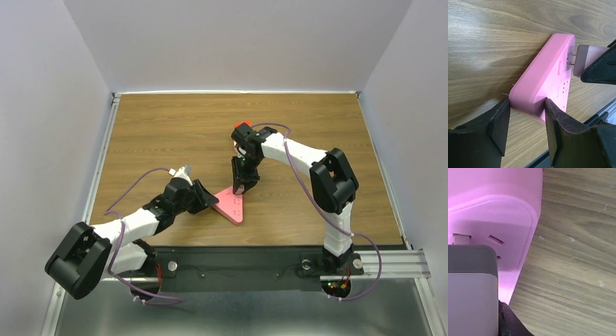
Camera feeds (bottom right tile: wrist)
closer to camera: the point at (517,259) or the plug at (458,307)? The plug at (458,307).
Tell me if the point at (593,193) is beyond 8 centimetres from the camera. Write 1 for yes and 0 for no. 1
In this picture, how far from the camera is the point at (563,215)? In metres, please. Approx. 0.164 metres.
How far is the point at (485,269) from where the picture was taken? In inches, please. Approx. 4.5 inches.
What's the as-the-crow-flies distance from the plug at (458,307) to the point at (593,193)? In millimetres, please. Approx. 78 millimetres.
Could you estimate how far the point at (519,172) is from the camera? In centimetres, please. Approx. 12.7 centimetres.
